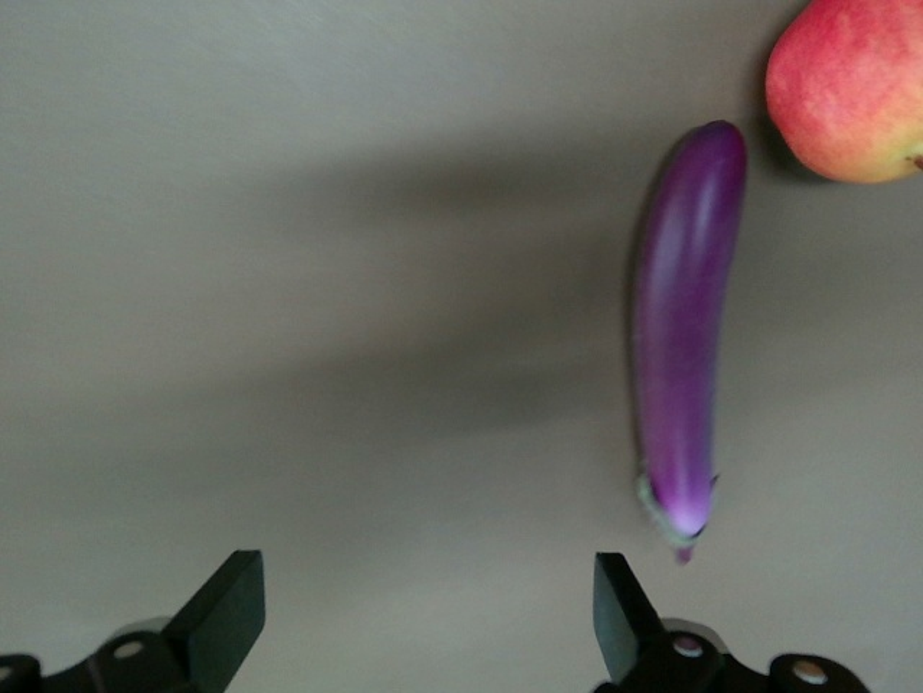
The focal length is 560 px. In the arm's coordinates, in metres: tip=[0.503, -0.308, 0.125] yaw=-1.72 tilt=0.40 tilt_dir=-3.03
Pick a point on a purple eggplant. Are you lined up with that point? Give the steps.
Purple eggplant: pixel (694, 220)
Spot straight below the gripper: (416, 361)
Gap right in the picture ≈ 0.116 m
Gap up in the picture ≈ 0.073 m
Picture right, in the arm's axes = (cos(yaw), sin(yaw)) = (cos(-1.72), sin(-1.72)) = (-0.149, -0.989)
Picture up, in the arm's axes = (-sin(yaw), cos(yaw)) = (0.989, -0.149)
Move = gap right × picture right + gap up × picture up = 0.116 × (-0.149, -0.989) + 0.073 × (0.989, -0.149) = (0.055, -0.126) m
Goal = tip + move = (0.503, -0.308) + (0.055, -0.126) = (0.558, -0.434) m
Length of the move = √(0.055² + (-0.126)²) = 0.137 m
Lined up (within 0.02 m)? 0.137 ≥ 0.02, so no
